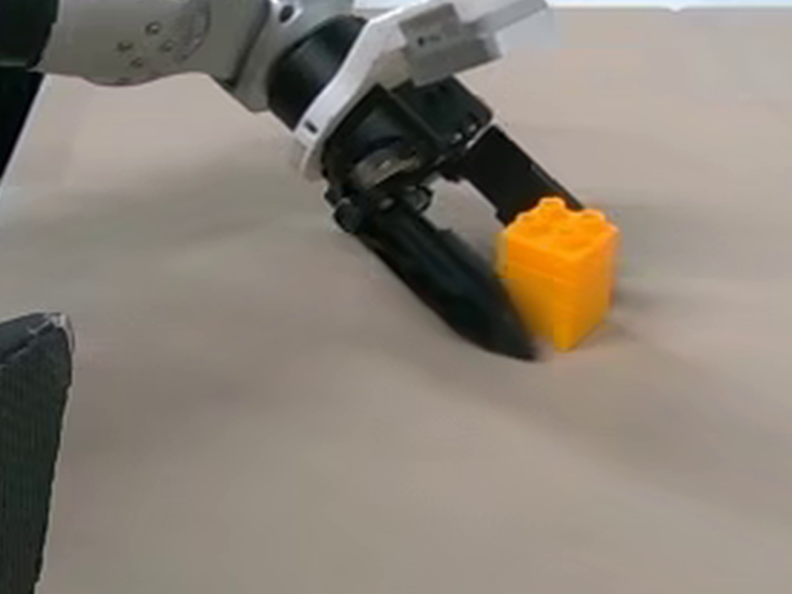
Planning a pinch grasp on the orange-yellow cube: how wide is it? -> Close to 4.5 centimetres.
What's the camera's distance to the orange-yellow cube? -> The camera is 37.0 centimetres from the orange-yellow cube.
